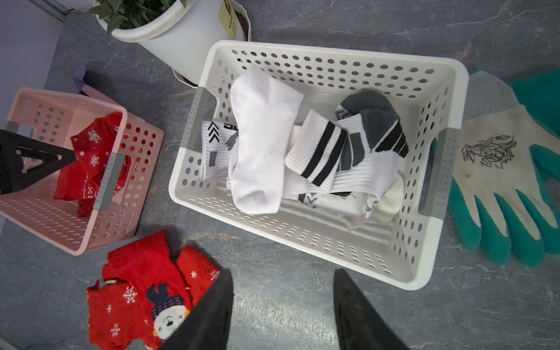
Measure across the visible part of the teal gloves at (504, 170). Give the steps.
Real size ≈ 18.4 cm
Endpoints: (504, 82), (504, 263)
Size in pixels = 263 − 82 = 181 px
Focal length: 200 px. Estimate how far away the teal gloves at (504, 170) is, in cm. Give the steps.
Depth = focal length × real size ÷ size in pixels = 200 × 18.4 ÷ 181 = 20.3 cm
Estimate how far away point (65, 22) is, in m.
0.50
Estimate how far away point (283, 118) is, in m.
0.24
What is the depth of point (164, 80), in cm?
38.6
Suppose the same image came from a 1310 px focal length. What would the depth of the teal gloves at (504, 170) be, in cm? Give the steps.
Depth = focal length × real size ÷ size in pixels = 1310 × 18.4 ÷ 181 = 133.2 cm
